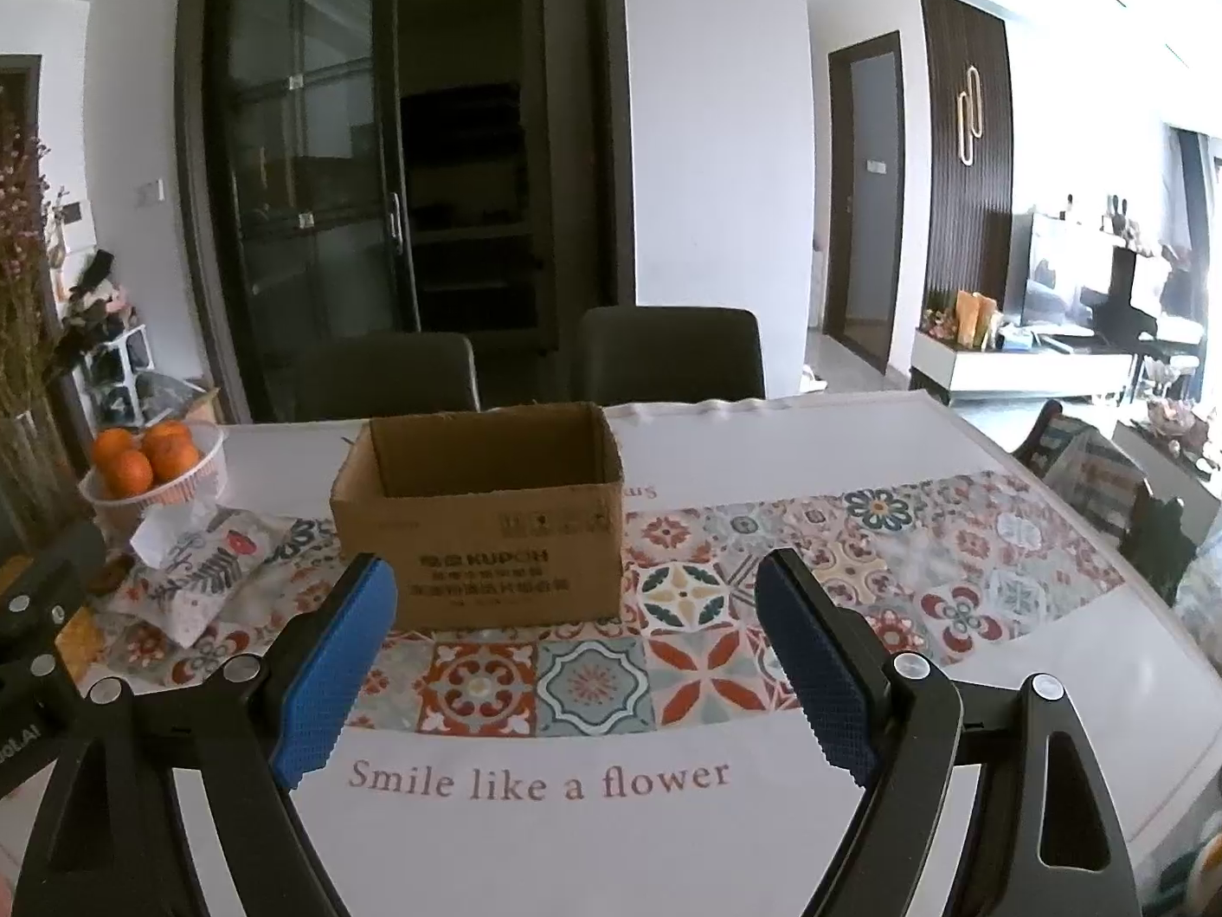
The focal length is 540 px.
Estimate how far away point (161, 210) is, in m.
1.42
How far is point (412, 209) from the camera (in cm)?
169.4
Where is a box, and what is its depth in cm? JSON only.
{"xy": [495, 514], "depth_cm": 39.3}
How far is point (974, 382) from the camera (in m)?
2.14
